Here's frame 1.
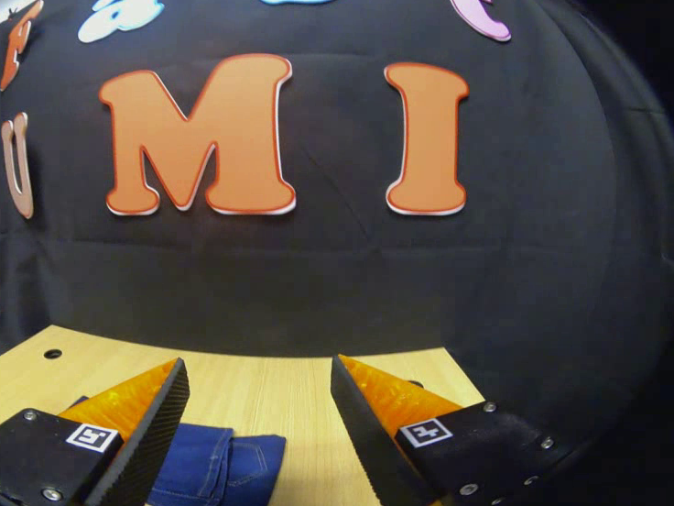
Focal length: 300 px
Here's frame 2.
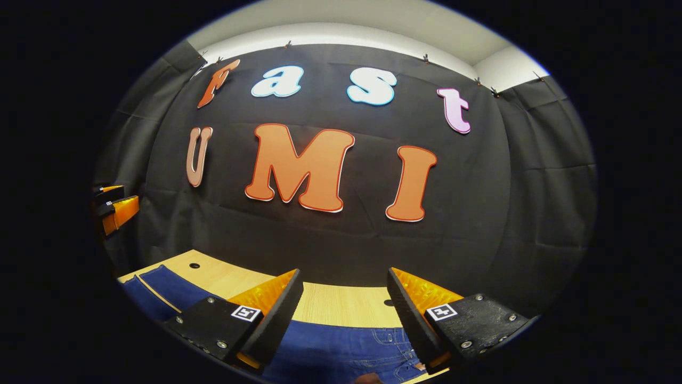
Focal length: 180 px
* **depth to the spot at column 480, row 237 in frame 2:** 65.9 cm
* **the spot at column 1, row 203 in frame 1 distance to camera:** 38.3 cm
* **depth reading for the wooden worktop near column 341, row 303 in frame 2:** 54.9 cm
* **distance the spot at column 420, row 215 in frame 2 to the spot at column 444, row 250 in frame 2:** 26.4 cm
